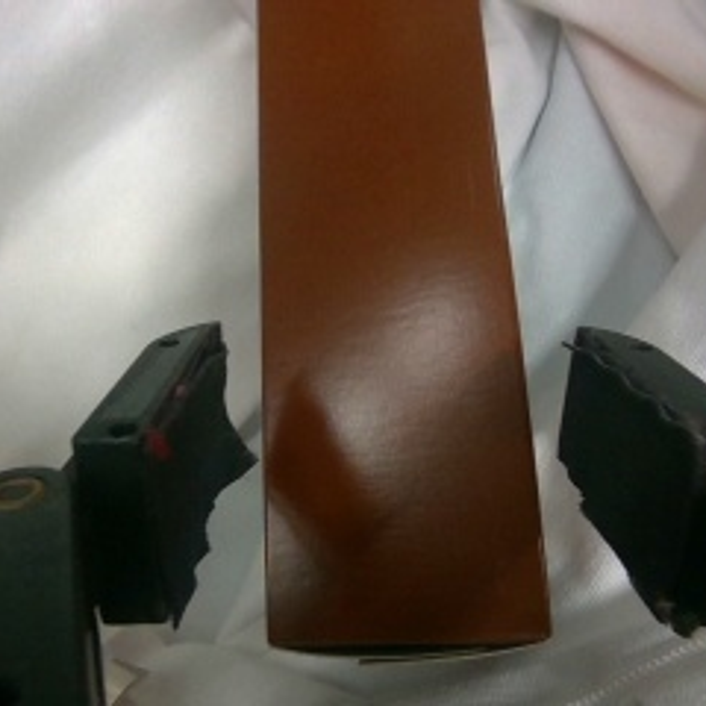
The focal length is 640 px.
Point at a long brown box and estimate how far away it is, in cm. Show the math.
Position in the image: (401, 483)
Edges: (265, 329), (515, 324)
Apparent size = √((515 − 265)² + (329 − 324)²) = 250 px
Physical size ≈ 4.7 cm
Depth = focal length × physical size / apparent size = 640 × 4.7 / 250 = 12.0 cm
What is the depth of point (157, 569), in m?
0.08
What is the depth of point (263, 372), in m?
0.12
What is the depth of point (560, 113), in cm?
19.2
